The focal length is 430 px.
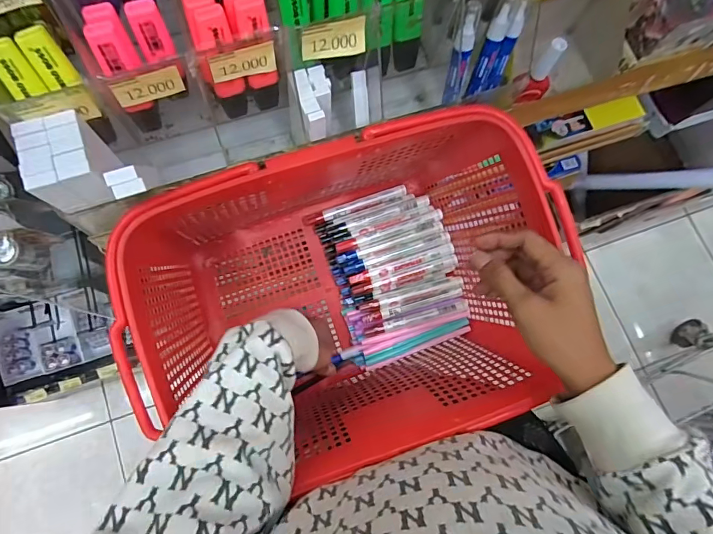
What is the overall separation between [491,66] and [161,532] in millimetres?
467

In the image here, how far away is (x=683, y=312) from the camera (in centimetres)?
165.0

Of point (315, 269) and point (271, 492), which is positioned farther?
point (315, 269)

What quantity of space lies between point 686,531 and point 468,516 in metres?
0.16

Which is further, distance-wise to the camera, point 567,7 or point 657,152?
point 657,152

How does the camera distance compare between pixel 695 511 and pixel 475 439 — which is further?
pixel 475 439

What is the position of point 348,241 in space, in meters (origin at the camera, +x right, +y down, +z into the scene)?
(-0.012, -0.033, 0.568)

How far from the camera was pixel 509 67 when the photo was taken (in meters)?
0.44

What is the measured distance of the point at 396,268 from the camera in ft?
1.88

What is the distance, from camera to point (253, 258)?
575mm

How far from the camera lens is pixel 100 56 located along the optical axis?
1.009 feet

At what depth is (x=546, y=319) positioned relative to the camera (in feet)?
1.17

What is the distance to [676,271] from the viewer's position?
1.65 metres

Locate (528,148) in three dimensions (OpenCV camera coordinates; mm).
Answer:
(155, -109, 415)

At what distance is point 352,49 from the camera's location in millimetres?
357

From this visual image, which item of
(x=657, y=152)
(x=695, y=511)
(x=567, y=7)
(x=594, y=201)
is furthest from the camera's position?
(x=594, y=201)

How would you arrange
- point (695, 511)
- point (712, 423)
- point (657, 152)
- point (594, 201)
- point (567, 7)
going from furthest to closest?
1. point (594, 201)
2. point (657, 152)
3. point (712, 423)
4. point (567, 7)
5. point (695, 511)

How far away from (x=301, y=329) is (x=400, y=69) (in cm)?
27.4

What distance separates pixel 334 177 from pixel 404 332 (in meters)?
0.22

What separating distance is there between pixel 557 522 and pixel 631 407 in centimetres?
11.2

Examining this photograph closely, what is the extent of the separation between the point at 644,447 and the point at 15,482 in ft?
5.04

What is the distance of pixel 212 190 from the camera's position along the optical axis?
369mm

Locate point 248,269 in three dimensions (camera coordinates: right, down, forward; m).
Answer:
(-0.148, 0.003, 0.575)
